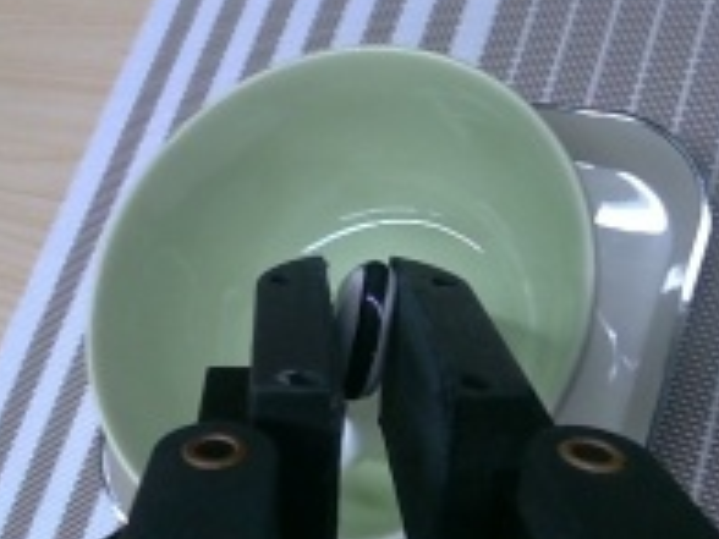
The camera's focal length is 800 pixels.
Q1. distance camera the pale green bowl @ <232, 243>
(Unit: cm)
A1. approximately 22.5 cm

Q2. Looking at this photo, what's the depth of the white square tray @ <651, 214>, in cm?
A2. approximately 22.0 cm

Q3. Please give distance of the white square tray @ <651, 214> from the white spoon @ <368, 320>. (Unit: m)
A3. approximately 0.133 m

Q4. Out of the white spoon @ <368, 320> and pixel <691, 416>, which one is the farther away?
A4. pixel <691, 416>

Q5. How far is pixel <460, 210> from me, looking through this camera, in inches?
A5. approximately 8.7 in

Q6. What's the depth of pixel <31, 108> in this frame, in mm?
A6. approximately 340 mm

